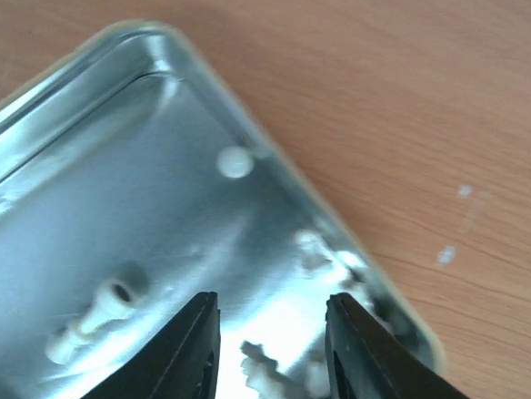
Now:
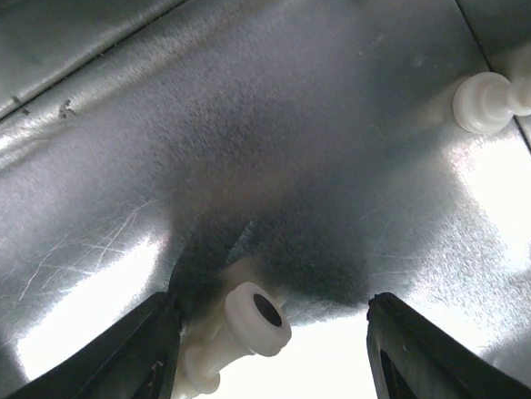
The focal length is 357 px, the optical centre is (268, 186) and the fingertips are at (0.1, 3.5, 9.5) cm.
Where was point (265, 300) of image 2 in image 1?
[120, 286]
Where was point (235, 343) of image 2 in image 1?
[99, 311]
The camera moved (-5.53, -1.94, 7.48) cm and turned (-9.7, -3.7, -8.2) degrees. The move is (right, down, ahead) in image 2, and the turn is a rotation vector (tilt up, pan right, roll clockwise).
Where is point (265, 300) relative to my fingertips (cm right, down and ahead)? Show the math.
In image 1: (120, 286)
Lens distortion: small
With the camera's turn undone = (120, 286) rotated by (9.7, 3.7, 8.2) degrees = (142, 203)
Disparity in x = 142 − 265 = -123 px
Pixels from centre = 142 − 268 = -126 px
Depth = (focal length × move right − pixels from centre × move ahead) / disparity = (357 × (-5.53) − (-126) × 7.48) / (-123) = (-1974.21 − (-942.48)) / (-123) = -1031.73 / (-123) = 8.4 cm
Right of the camera = (x − centre x) × depth / focal length = (265 − 268) × 8.4 / 357 = -0.1 cm
Down from the camera = (y − centre y) × depth / focal length = (300 − 186) × 8.4 / 357 = 2.7 cm
Offset = (right, down, depth) − fingertips = (-0.1, 2.7, 8.4) − (0.1, 3.5, 9.5) = (-0.2, -0.8, -1.1) cm
Between the fingers? maybe
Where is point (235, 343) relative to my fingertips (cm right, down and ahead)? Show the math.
In image 1: (99, 311)
Lens distortion: small
With the camera's turn undone = (99, 311) rotated by (9.7, 3.7, 8.2) degrees = (121, 222)
Disparity in y = 222 − 343 = -121 px
Pixels from centre = 222 − 186 = 36 px
Depth = (focal length × move down − pixels from centre × move ahead) / disparity = (357 × (-1.94) − 36 × 7.48) / (-121) = (-692.58 − 269.28) / (-121) = -961.86 / (-121) = 7.9 cm
Right of the camera = (x − centre x) × depth / focal length = (235 − 268) × 7.9 / 357 = -0.7 cm
Down from the camera = (y − centre y) × depth / focal length = (343 − 186) × 7.9 / 357 = 3.5 cm
Offset = (right, down, depth) − fingertips = (-0.7, 3.5, 7.9) − (0.1, 3.5, 9.5) = (-0.8, 0.0, -1.6) cm
Between the fingers? yes
